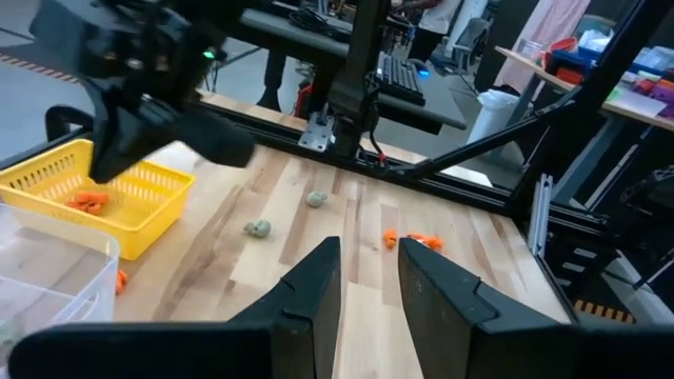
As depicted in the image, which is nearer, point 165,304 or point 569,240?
point 165,304

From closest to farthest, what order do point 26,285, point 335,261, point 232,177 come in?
point 335,261 < point 26,285 < point 232,177

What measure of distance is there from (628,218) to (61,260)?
3.003ft

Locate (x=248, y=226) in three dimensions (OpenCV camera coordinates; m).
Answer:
(-0.120, 0.044, 0.443)

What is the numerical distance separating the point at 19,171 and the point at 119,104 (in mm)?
183

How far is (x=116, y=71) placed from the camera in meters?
0.201

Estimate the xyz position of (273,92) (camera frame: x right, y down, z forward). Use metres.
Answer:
(-0.538, -0.811, 2.747)

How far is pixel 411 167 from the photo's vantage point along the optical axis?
2.146 feet

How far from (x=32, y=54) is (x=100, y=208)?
3.424m

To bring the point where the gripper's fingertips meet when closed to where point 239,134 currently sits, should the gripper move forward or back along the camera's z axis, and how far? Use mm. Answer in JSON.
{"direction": "forward", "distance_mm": 135}

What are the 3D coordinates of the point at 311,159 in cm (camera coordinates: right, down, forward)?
(-5.5, -6.3, 64.7)

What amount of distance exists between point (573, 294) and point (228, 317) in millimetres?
746

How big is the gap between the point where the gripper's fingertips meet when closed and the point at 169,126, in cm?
20.9

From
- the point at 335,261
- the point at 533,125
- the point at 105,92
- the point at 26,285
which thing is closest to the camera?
the point at 335,261

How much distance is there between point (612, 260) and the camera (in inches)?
27.09

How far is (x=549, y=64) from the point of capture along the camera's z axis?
7.101 feet

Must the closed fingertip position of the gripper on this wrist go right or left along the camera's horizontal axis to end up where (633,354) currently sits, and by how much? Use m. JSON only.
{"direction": "right", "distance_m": 0.021}

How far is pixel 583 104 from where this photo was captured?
1.802 feet

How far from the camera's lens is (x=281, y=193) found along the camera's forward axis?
20.86 inches

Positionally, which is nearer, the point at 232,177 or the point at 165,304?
the point at 165,304

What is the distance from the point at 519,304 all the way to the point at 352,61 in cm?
53.4

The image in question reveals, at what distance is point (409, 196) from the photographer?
0.636 meters

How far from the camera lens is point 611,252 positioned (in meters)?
0.680

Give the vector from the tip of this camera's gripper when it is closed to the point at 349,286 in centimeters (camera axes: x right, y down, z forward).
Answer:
(0.1, 9.4, 29.9)

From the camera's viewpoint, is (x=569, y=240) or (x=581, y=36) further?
(x=581, y=36)

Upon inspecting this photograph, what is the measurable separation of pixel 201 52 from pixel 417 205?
1.493ft

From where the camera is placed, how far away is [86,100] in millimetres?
2401
